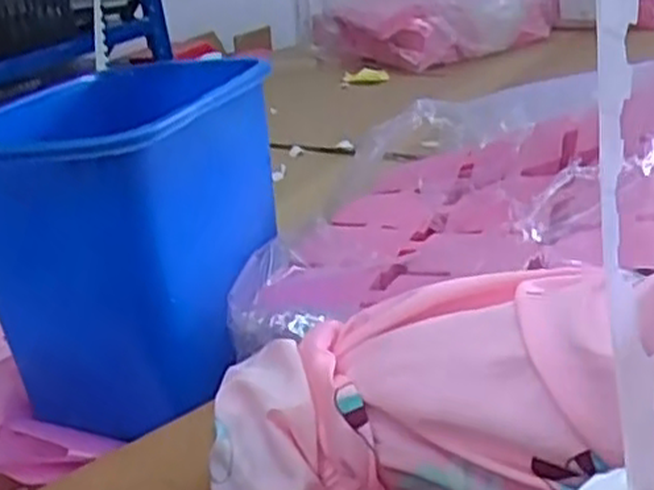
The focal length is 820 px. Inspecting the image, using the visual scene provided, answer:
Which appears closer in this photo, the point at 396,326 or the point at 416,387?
the point at 416,387

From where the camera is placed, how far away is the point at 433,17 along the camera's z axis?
1.49 meters

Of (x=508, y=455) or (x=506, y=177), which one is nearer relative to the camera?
(x=508, y=455)

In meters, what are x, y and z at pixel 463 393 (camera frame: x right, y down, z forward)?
(0.044, 0.048, 0.263)

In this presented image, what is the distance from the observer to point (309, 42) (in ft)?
5.71

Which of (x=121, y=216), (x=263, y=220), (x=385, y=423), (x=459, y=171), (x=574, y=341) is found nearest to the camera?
(x=574, y=341)

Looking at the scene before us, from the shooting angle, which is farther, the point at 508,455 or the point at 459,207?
the point at 459,207

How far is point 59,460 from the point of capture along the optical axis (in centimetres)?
50.5

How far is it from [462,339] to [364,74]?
1.24 meters

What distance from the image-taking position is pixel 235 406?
280 millimetres

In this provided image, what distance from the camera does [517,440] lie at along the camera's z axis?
25.4 centimetres

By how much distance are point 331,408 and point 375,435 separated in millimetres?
18

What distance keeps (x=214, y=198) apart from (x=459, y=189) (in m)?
0.23

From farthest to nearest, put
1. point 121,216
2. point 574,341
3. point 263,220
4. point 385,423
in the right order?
point 263,220
point 121,216
point 385,423
point 574,341

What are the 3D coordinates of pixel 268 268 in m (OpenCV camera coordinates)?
(-0.043, 0.017, 0.594)

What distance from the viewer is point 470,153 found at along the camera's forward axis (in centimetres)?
78.1

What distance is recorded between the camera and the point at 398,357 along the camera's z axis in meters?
0.28

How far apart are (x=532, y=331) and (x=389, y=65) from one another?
131.5 cm

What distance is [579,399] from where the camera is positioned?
24.4 cm

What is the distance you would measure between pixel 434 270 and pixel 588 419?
14.45 inches

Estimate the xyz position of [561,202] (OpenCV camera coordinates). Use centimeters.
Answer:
(14.5, -2.7, 50.7)

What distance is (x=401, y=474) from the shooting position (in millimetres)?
271

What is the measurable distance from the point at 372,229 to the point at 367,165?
0.16m
